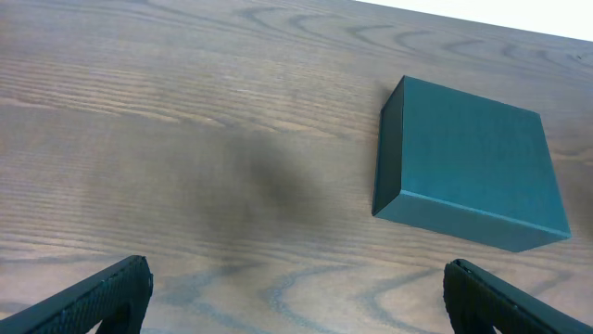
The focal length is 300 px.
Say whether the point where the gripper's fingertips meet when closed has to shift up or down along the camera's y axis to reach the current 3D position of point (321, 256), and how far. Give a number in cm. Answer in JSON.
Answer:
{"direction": "down", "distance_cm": 7.2}

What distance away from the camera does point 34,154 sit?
14.15 inches

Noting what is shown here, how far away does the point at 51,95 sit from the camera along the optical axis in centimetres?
40.1

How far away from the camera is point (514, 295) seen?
6.9 centimetres

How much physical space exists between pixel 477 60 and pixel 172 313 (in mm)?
663

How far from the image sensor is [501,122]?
0.396m

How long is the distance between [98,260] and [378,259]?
315 mm

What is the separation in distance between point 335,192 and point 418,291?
15.4 centimetres

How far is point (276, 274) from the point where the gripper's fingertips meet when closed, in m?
0.261

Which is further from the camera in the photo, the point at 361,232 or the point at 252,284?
the point at 361,232

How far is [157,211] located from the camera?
0.351 metres

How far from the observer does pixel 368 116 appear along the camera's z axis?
47.3cm

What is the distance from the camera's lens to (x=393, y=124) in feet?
1.315

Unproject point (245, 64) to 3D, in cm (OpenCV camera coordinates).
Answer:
(-8.6, -16.6, 48.4)

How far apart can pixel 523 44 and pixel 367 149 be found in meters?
0.493

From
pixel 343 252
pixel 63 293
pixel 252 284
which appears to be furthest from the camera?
pixel 343 252

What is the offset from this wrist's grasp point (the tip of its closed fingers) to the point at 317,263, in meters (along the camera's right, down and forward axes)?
(0.023, 0.079, 0.258)

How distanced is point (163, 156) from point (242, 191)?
11.2 cm

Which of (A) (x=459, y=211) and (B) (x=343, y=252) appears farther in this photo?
(B) (x=343, y=252)

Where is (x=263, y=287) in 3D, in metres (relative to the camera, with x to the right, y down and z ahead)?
(-0.039, 0.132, 0.332)

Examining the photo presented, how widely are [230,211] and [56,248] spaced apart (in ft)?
0.603

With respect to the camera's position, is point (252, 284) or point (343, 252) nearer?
point (252, 284)

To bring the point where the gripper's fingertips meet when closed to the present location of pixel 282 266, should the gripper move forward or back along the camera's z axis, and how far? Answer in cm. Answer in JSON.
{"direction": "forward", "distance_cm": 25.0}

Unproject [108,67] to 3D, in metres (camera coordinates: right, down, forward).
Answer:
(-0.279, -0.147, 0.438)

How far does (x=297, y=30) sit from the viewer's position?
0.544 metres

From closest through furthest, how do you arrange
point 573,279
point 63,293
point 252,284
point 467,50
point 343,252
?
point 63,293 < point 252,284 < point 343,252 < point 573,279 < point 467,50

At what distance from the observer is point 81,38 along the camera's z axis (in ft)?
1.492
